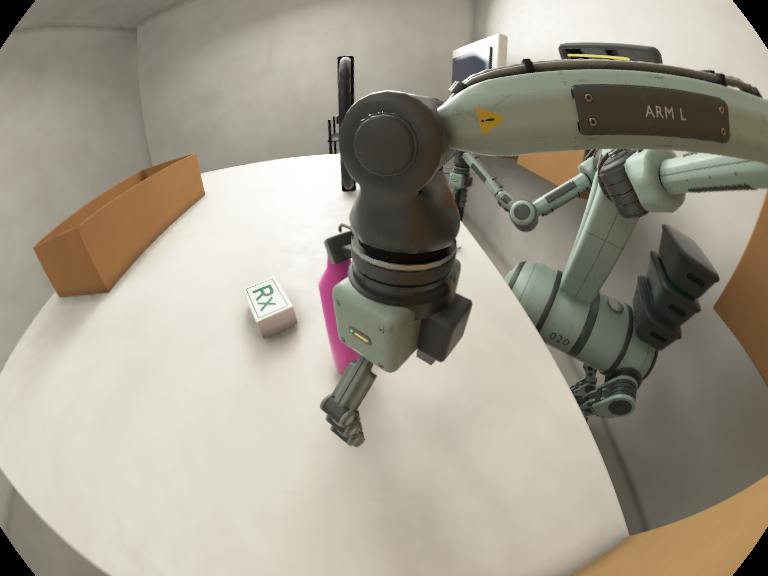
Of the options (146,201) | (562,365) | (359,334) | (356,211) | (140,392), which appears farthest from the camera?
(562,365)

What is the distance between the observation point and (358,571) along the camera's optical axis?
163 mm

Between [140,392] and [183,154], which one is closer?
[140,392]

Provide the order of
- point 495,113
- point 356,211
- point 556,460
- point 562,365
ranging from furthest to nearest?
point 562,365 > point 556,460 > point 356,211 > point 495,113

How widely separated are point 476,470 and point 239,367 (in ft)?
1.153

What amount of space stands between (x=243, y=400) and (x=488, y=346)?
0.370m

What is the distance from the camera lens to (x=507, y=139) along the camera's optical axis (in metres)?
0.092

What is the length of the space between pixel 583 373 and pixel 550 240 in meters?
0.775

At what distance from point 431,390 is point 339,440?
0.447ft

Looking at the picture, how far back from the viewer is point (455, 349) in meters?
0.396

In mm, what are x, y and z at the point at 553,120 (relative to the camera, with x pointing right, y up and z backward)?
(66, 66, -78)

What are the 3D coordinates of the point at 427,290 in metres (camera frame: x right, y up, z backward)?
(0.024, -0.001, -0.150)

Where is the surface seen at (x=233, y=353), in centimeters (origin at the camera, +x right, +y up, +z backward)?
(-23.7, -10.3, -37.7)

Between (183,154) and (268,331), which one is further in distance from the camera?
(183,154)

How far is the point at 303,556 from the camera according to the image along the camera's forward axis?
6.73 inches

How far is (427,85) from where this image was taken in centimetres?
200.7

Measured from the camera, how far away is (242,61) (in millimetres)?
1627

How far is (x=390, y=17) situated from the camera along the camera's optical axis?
5.083 feet

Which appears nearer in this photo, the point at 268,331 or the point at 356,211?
the point at 356,211

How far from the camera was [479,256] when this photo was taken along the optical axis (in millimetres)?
604

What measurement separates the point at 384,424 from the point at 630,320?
72.5 cm

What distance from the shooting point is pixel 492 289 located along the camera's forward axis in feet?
1.672

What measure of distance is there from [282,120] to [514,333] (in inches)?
102.45
